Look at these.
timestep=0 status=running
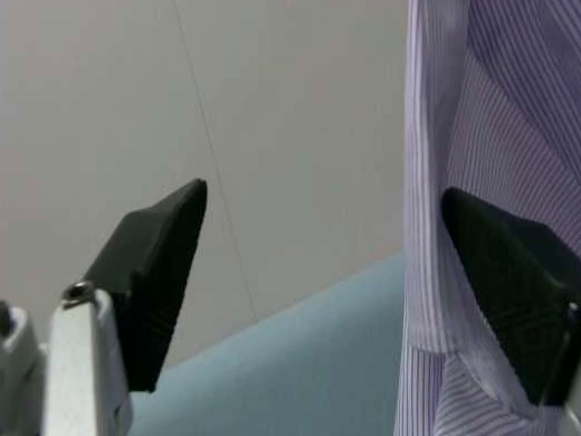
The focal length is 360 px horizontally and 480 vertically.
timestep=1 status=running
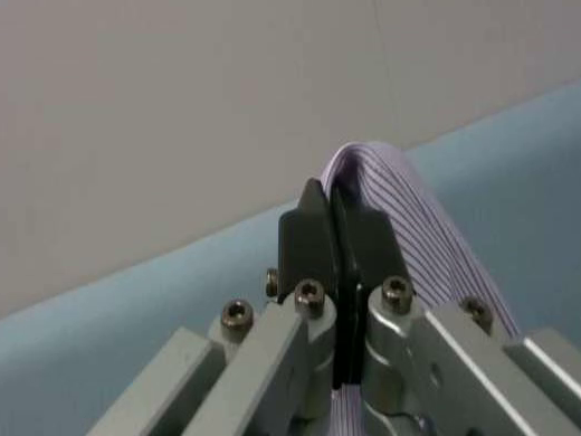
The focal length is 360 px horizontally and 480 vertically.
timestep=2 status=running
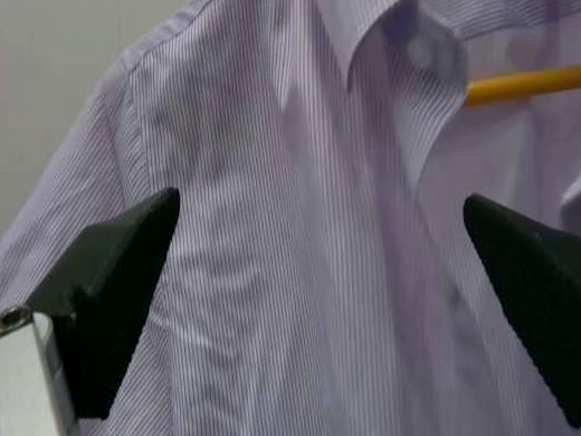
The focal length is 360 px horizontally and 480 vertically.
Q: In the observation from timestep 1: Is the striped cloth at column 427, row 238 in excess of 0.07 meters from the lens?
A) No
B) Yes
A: B
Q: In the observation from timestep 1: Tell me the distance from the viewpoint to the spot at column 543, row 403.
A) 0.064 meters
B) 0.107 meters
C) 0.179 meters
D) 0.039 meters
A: A
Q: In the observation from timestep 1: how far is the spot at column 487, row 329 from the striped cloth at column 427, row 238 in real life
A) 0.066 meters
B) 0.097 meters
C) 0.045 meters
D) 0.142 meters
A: A
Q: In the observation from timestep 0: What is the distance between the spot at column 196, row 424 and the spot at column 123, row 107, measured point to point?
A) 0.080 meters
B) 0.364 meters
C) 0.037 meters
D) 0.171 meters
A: B
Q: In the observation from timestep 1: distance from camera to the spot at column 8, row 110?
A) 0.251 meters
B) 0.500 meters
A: B
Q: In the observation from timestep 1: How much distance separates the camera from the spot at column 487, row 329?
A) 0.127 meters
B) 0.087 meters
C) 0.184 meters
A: B
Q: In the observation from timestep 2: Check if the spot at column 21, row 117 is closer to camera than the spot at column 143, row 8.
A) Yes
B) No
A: A
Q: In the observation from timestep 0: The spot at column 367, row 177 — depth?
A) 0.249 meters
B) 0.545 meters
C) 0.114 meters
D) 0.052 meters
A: B
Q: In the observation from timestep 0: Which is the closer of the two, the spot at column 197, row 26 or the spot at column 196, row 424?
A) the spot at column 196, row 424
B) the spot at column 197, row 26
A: A
